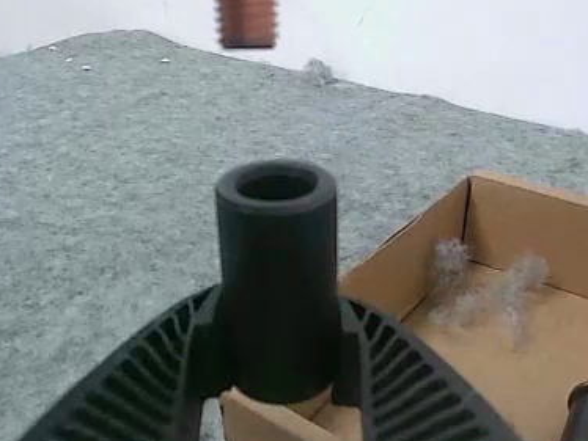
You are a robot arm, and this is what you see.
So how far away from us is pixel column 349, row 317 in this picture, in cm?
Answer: I'd say 11.8 cm.
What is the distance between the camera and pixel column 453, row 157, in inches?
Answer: Close to 17.1 in.
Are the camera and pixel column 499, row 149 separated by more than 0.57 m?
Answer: No.
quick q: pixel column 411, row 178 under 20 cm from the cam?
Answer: No.
